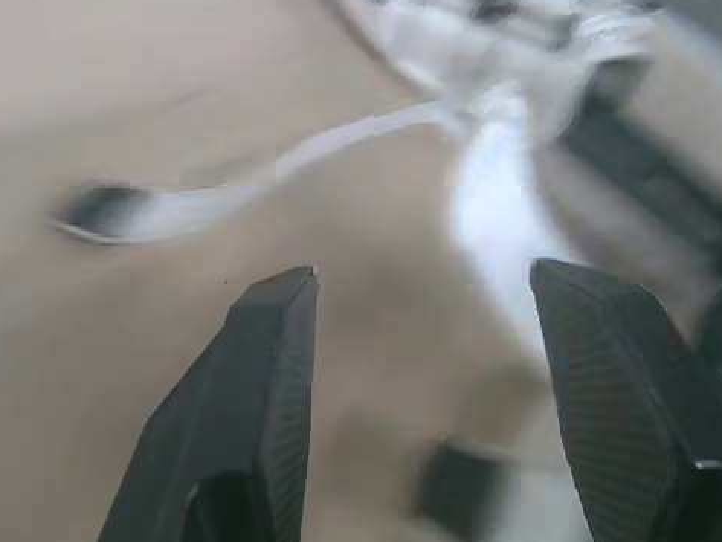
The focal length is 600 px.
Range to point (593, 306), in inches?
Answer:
About 3.0 in.
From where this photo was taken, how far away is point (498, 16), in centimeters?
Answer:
The depth is 23.6 cm.
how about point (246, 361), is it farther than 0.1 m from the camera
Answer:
no
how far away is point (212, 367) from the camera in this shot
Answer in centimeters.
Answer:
I'd estimate 7.1 cm.
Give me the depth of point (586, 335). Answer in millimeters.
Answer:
Maybe 78 mm.
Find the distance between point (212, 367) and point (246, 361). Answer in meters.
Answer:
Approximately 0.004 m.
